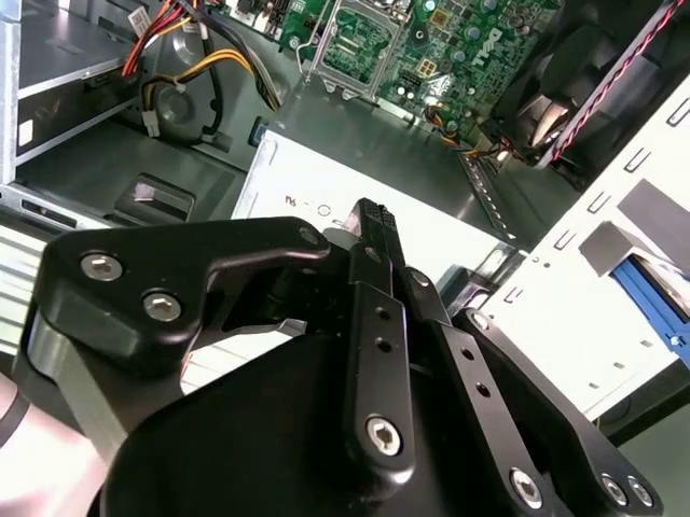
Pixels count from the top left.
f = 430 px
1. The spot at pixel (467, 395) is how far from the camera (centimetres)? Return JSON.
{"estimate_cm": 8.0}
2. The spot at pixel (672, 349) is how far from the camera (centimetres)? Return JSON.
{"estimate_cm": 29.1}
3. The spot at pixel (245, 375) is how far from the camera (centimetres)? Return JSON.
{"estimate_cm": 7.4}
4. The spot at pixel (550, 280) is how far from the camera (centimetres)? Return JSON.
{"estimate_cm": 42.5}
5. The spot at pixel (626, 353) is how far from the camera (centimetres)? Return JSON.
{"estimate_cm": 47.4}
6. The spot at pixel (597, 378) is how far from the camera (centimetres)? Return JSON.
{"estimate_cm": 49.7}
7. Please tell me the depth of the spot at pixel (550, 374) as seen from the camera. Measure in centimetres. Return JSON.
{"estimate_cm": 49.8}
8. Using depth, how far is the spot at pixel (550, 374) from the spot at pixel (672, 349) (centimetres)? Return JSON.
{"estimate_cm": 22.1}
